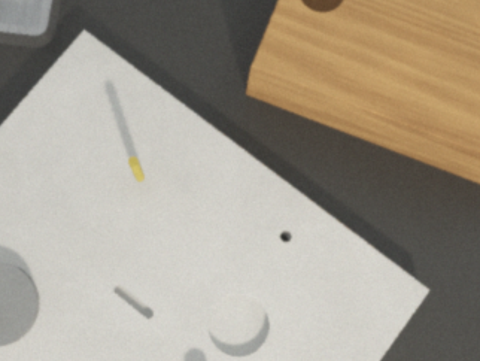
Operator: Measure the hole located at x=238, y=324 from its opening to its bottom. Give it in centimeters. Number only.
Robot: 0.5
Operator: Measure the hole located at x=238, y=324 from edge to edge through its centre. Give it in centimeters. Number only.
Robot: 3.0
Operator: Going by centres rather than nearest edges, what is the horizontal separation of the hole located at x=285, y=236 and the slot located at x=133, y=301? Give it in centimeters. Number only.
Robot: 8.0
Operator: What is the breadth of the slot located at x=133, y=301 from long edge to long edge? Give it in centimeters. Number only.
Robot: 0.5
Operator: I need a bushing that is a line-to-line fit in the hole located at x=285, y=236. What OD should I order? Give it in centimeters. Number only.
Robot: 0.6
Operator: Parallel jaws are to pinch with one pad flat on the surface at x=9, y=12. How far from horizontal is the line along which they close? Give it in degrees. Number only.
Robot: 90
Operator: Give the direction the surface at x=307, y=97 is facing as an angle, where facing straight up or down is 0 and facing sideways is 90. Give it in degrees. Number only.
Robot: 90
